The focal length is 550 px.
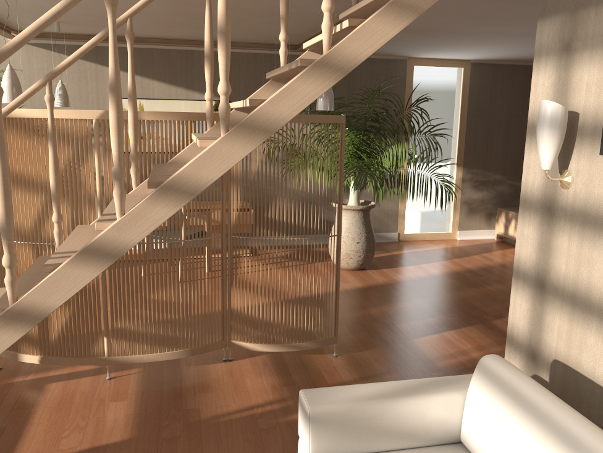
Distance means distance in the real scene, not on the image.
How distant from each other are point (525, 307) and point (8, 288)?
7.30 ft

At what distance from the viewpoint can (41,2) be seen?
4.34m

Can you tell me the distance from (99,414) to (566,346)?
2.39m

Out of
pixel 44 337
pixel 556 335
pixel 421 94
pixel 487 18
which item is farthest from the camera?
pixel 421 94

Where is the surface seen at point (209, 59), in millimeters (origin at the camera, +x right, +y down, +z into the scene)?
(-511, -921, 3021)

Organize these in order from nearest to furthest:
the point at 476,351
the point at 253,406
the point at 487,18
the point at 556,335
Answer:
the point at 556,335
the point at 253,406
the point at 476,351
the point at 487,18

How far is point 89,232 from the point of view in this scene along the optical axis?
2.83 meters

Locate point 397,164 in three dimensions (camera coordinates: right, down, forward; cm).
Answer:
(103, -66, 590)

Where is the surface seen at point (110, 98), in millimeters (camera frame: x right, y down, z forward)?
(-733, -492, 2092)

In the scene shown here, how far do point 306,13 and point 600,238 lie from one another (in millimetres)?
3273

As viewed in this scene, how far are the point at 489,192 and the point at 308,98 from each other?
5961mm

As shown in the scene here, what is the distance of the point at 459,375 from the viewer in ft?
7.54

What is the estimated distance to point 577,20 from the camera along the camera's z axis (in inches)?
85.6

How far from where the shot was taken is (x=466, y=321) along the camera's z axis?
14.9 ft

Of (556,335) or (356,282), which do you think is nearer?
(556,335)

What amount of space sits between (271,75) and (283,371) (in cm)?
186

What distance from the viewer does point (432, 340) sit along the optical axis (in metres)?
4.14

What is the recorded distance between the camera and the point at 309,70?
2228 millimetres

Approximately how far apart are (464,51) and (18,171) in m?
4.96

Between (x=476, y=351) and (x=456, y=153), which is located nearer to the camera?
(x=476, y=351)

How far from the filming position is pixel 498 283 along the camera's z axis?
5627mm

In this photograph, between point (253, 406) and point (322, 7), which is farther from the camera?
point (253, 406)

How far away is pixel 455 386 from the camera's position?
7.23ft
